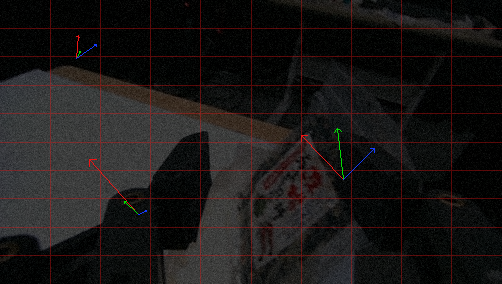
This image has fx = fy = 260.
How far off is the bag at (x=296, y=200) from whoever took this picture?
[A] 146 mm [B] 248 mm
[B]
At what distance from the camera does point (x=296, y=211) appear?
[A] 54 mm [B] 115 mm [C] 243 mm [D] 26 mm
[C]
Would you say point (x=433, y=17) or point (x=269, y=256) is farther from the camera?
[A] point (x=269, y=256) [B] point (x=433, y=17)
[B]
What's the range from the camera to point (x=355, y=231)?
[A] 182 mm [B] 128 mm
[A]
